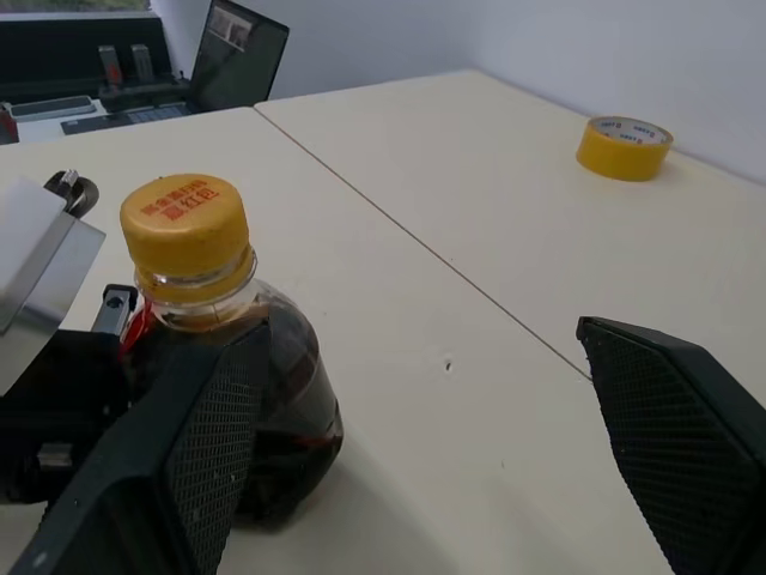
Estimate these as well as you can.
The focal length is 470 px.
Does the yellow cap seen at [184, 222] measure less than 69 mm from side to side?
Yep.
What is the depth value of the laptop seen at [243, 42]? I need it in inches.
I'd estimate 33.8 in.
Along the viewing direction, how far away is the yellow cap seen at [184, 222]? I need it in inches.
4.4 in from the camera.
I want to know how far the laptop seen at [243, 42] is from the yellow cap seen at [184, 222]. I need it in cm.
I'd say 88.9 cm.
